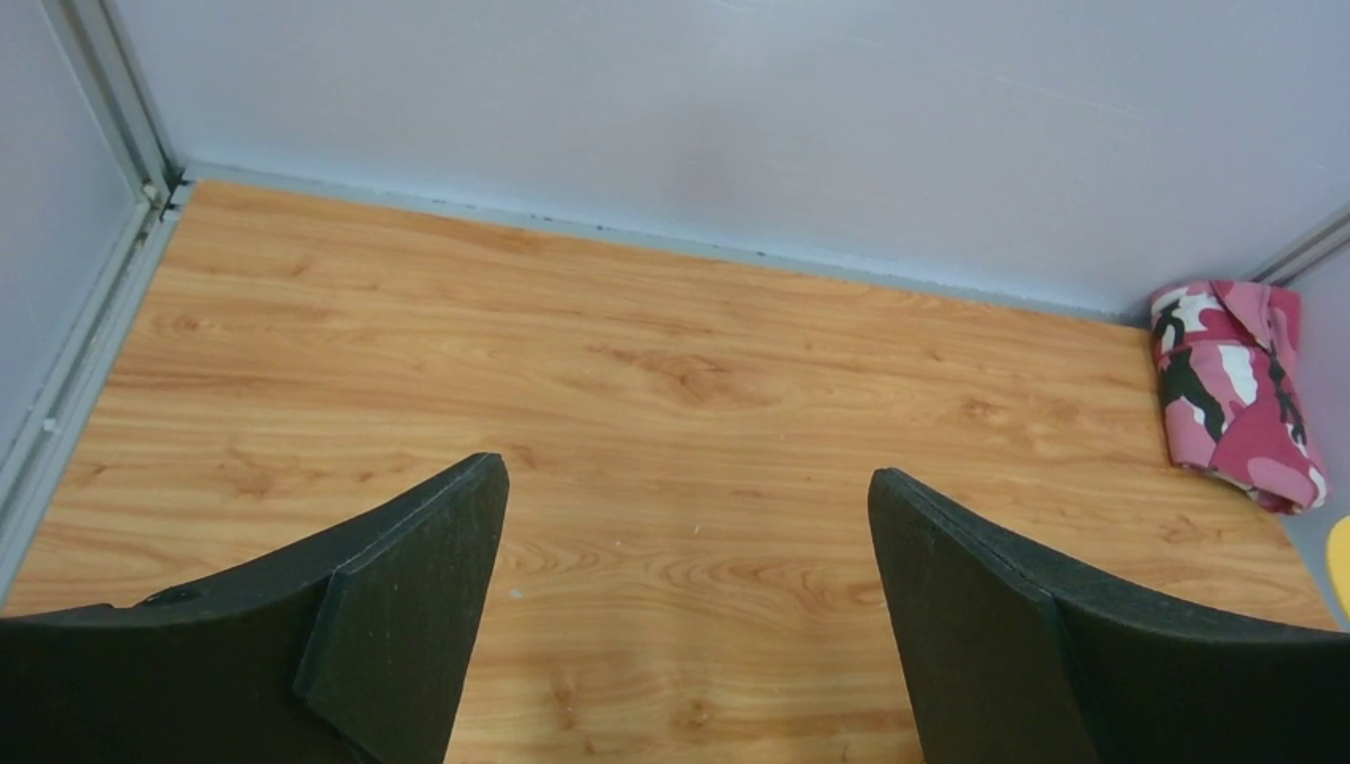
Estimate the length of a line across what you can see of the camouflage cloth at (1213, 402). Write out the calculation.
True size ≈ 15.6 cm
Edge pixels: (1163, 410), (1295, 390)
Size in pixels = √((1295 - 1163)² + (410 - 390)²) = 134 px
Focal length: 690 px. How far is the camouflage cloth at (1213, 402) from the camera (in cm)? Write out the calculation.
Distance = focal length × true size / size in pixels = 690 × 15.6 / 134 = 80.3 cm
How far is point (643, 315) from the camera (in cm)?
63.8
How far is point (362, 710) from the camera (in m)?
0.087
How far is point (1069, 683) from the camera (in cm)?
7.1
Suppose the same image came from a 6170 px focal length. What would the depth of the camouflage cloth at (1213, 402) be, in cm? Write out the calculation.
Distance = focal length × true size / size in pixels = 6170 × 15.6 / 134 = 718.3 cm
